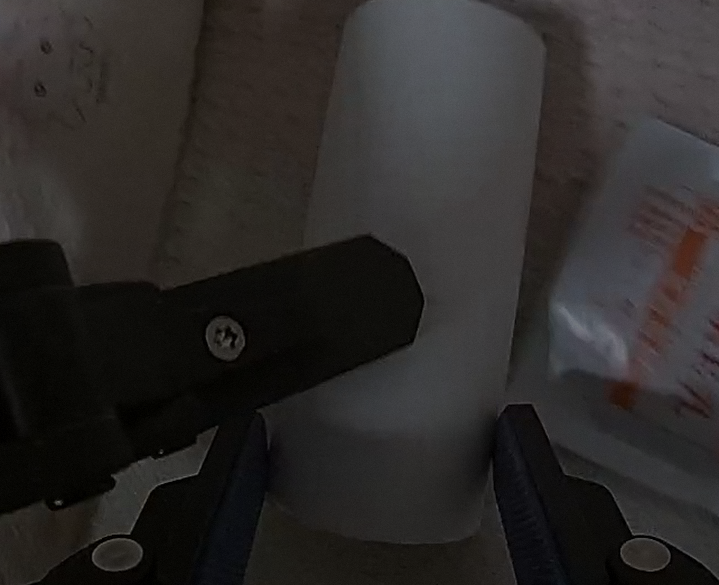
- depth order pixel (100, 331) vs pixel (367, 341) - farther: Pixel (367, 341)
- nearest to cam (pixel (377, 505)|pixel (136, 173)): Pixel (377, 505)
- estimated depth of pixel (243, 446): 10.1 centimetres
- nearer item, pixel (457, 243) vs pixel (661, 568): Pixel (661, 568)
